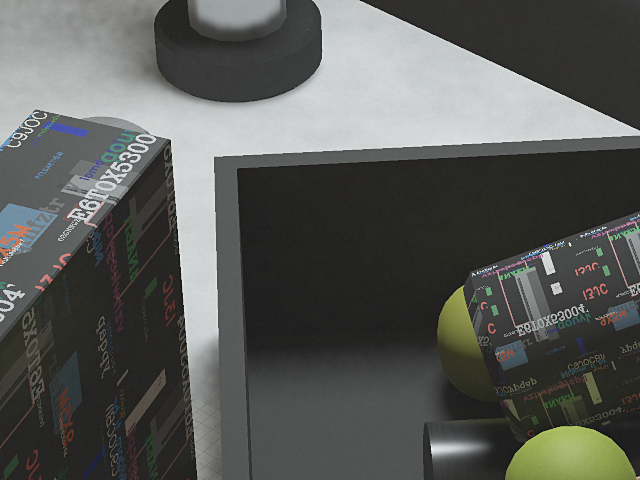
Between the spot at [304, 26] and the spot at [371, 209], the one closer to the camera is the spot at [371, 209].
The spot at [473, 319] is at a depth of 980 millimetres.
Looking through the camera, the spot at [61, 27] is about 1486 millimetres away.
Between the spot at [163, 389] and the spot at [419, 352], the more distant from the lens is the spot at [419, 352].
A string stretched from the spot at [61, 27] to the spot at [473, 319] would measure 594 millimetres.
